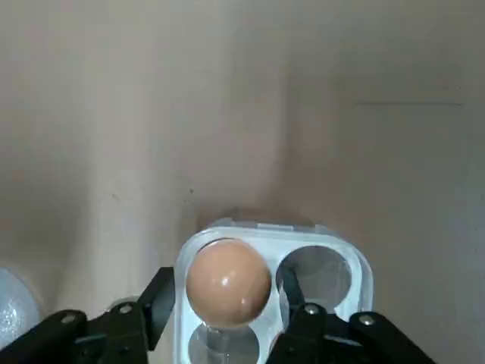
Q: Cropping away the half of the image with the part of the small egg box seen at x=334, y=273, which half would be kept, right or left?
A: left
Q: The small egg box seen at x=334, y=273 would fall on which page of a book spread, left or right, if the image is printed as-is?
A: right
